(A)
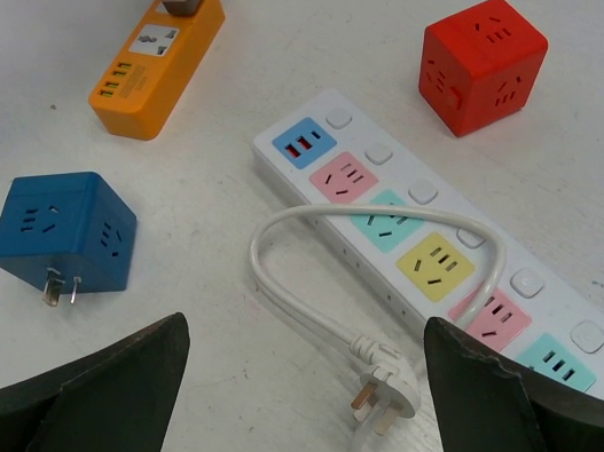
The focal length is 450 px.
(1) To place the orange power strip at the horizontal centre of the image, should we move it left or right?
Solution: Right
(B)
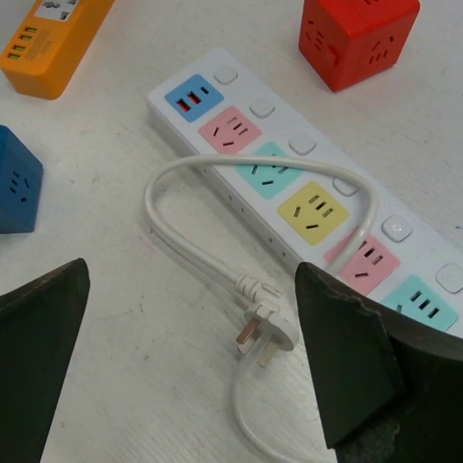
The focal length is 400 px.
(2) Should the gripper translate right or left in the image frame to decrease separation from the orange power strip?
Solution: Left
